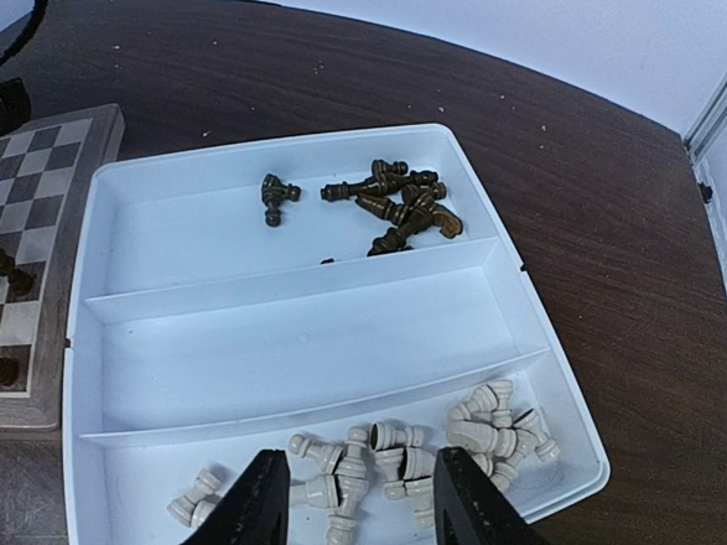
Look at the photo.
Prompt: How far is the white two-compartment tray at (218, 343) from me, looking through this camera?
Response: 235 mm

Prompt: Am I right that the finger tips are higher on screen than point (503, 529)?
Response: Yes

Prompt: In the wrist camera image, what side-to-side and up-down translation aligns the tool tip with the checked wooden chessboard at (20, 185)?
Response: 276 mm left, 25 mm up

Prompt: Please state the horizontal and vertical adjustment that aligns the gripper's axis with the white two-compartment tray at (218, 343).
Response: 83 mm left, 61 mm down

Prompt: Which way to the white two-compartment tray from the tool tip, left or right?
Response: Left

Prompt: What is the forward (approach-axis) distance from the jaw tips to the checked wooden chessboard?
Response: 199 mm

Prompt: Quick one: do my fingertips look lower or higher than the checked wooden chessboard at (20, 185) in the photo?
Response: Lower

